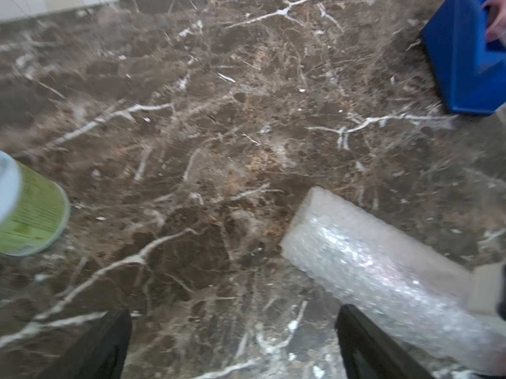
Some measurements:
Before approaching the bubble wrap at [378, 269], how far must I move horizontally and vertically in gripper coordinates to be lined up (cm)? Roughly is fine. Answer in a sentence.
To center the bubble wrap at [378, 269] on the tool axis, the gripper moves 11cm right and 4cm down.
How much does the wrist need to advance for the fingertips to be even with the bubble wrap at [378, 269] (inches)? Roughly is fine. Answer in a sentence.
Moving straight along its axis, the tool tip reaches the level of the bubble wrap at [378, 269] after 3in.
